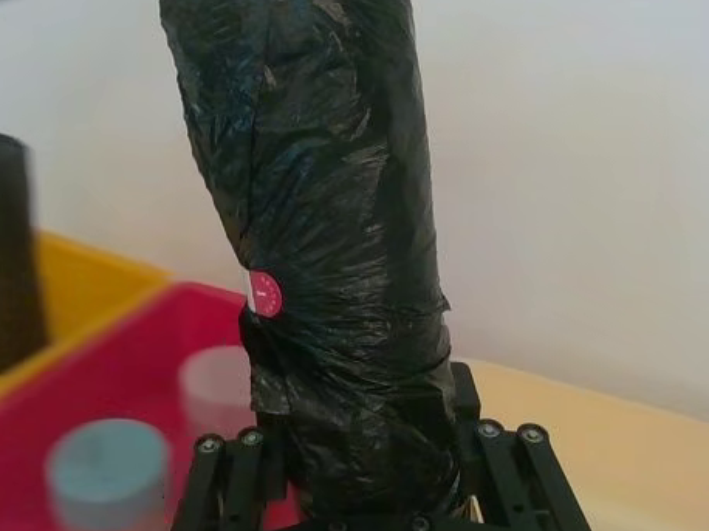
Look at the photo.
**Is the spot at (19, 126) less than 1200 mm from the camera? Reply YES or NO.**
YES

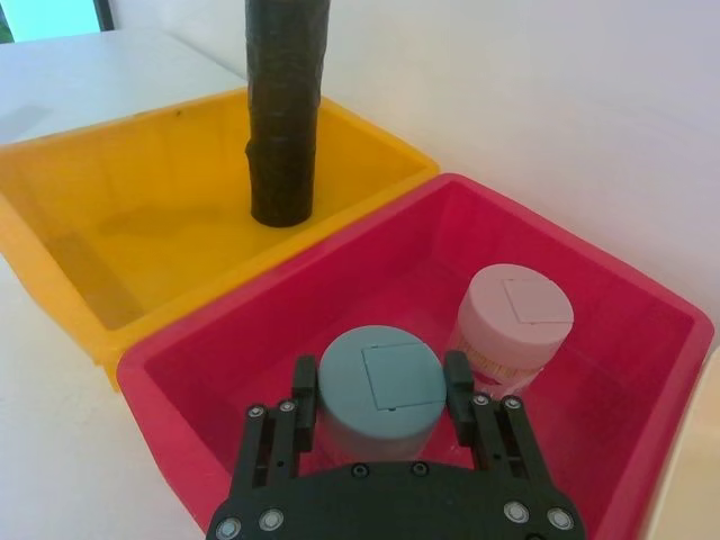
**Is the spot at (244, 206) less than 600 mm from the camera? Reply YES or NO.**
YES

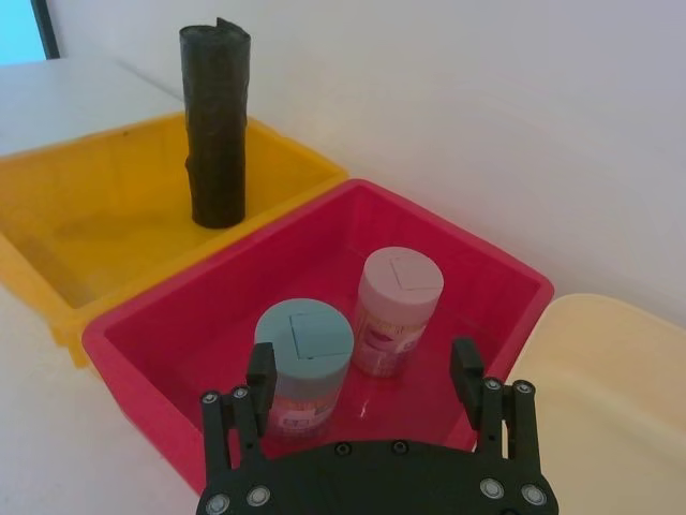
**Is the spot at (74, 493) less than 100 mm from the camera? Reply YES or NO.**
NO

